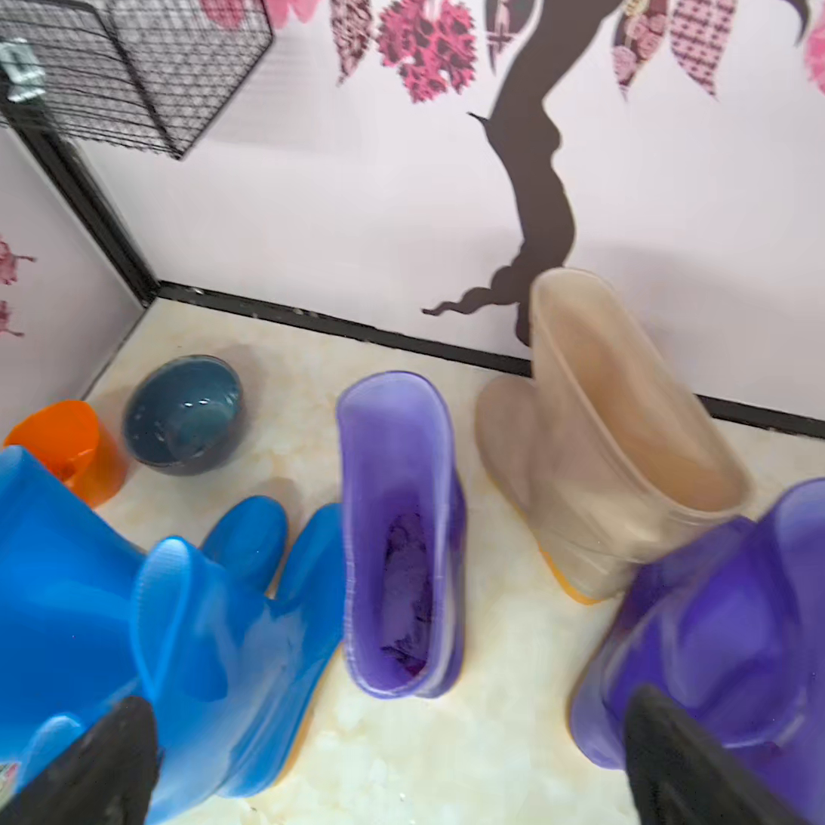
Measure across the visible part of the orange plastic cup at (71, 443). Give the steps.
Real size ≈ 12.5 cm
Edge pixels: (32, 415), (124, 480)
Size in the image = √((124 - 32)² + (480 - 415)²) = 113 px
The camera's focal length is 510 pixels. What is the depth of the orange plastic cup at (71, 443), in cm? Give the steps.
Distance from the camera = focal length × real size / size in the image = 510 × 12.5 / 113 = 56.4 cm
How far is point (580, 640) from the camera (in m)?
0.461
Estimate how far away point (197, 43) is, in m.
0.462
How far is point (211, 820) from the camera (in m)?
0.433
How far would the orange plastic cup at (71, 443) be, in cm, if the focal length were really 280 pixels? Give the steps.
Distance from the camera = focal length × real size / size in the image = 280 × 12.5 / 113 = 31.0 cm
